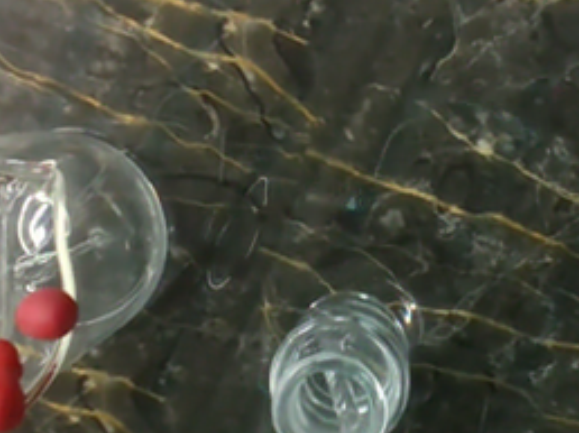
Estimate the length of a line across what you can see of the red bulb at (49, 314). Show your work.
Physical span ≈ 1.5 cm
Opposite edges: (16, 314), (77, 314)
Apparent span = 77 - 16 = 61 px
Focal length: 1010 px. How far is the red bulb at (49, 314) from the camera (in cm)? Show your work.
Depth = focal length × physical span / apparent span = 1010 × 1.5 / 61 = 24.8 cm
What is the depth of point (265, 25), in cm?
36.8
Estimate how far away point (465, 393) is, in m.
0.380
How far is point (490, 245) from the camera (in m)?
0.372
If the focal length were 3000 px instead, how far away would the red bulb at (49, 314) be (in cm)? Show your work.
Depth = focal length × physical span / apparent span = 3000 × 1.5 / 61 = 73.8 cm
